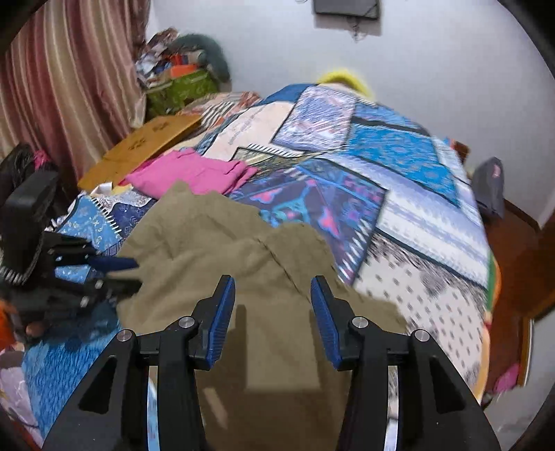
Q1. Would you say the pants near (221, 242) sits under 10 centimeters away from the camera?
A1. no

Q2. Would you say the surface at (117, 313) sits under 30 centimeters away from the camera?
A2. yes

Q3. Would you say the surface at (285, 292) sits under 21 centimeters away from the camera?
A3. yes

Q4. Would you say the surface at (264, 221) sits under 20 centimeters away from the camera?
A4. no

Q5. Would you say the surface at (356, 194) sits under 13 centimeters away from the camera?
A5. no

Q6. Would you say the surface at (229, 202) sits under 10 centimeters away from the camera?
A6. no

Q7. Work out how far the pants near (221, 242) is from the surface at (285, 292).
A7. 8.4 centimeters

Q8. In three-dimensional space, how far apart are the surface at (214, 334) and the surface at (117, 313)?
A8. 15.8 centimeters

